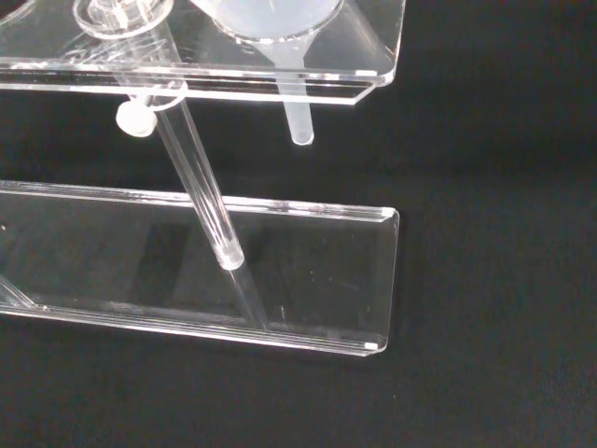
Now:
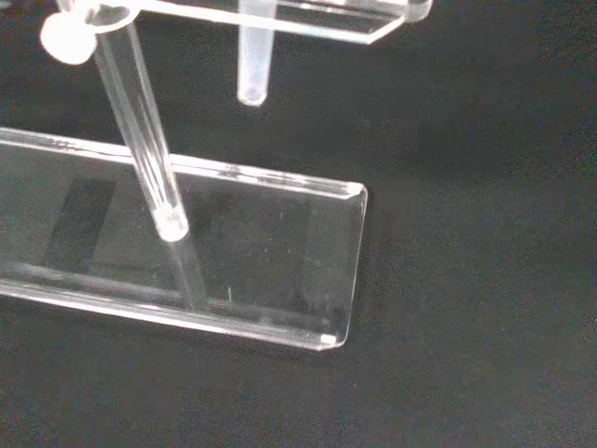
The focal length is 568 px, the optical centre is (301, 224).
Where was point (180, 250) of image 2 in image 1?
[239, 277]
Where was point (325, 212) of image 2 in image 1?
[362, 235]
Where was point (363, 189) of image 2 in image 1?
[395, 212]
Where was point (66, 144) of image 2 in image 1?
[140, 195]
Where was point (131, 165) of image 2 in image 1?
[193, 209]
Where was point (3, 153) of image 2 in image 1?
[90, 208]
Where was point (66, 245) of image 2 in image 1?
[145, 280]
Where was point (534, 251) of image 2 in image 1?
[559, 256]
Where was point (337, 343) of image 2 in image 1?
[379, 348]
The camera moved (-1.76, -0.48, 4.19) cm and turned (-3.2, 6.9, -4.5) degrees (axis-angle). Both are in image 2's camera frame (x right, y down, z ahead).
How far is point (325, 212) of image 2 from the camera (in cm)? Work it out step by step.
Same point in image 1: (362, 235)
Lens distortion: small
Without the rotation = (362, 235) rotated by (3.2, -6.9, 4.5) degrees = (294, 205)
Parallax in x = 294 - 325 = -31 px
Pixels from centre = 294 - 301 = -7 px
Depth = (focal length * move right - pixels from centre * move ahead) / parallax = (568 * (-1.76) - (-7) * 4.19) / (-31) = (-999.68 - (-29.33)) / (-31) = -970.35 / (-31) = 31.3 cm
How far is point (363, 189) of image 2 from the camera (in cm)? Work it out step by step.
Same point in image 1: (395, 212)
Lens distortion: small
Without the rotation = (395, 212) rotated by (3.2, -6.9, 4.5) degrees = (328, 185)
Parallax in x = 328 - 363 = -35 px
Pixels from centre = 328 - 301 = 27 px
Depth = (focal length * move right - pixels from centre * move ahead) / parallax = (568 * (-1.76) - 27 * 4.19) / (-35) = (-999.68 - 113.13) / (-35) = -1112.81 / (-35) = 31.8 cm
